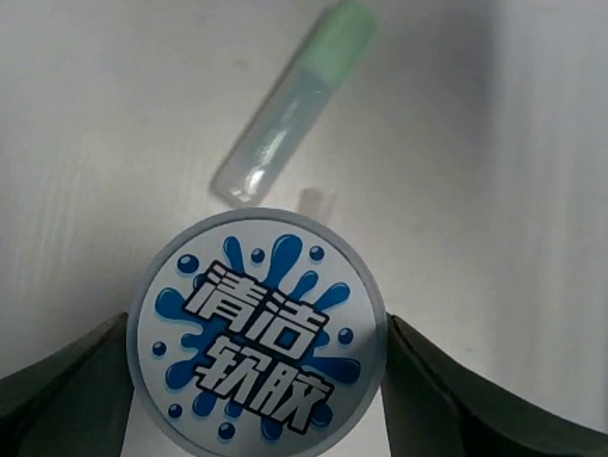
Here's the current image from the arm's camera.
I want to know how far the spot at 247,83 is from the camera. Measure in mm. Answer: About 272 millimeters
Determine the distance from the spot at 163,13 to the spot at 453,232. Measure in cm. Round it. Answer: About 18 centimeters
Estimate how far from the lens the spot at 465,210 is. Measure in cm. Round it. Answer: About 30 centimeters
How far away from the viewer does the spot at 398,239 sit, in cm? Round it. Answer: About 29 centimeters
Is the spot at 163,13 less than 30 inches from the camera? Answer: Yes
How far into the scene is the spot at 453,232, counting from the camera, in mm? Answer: About 299 millimeters
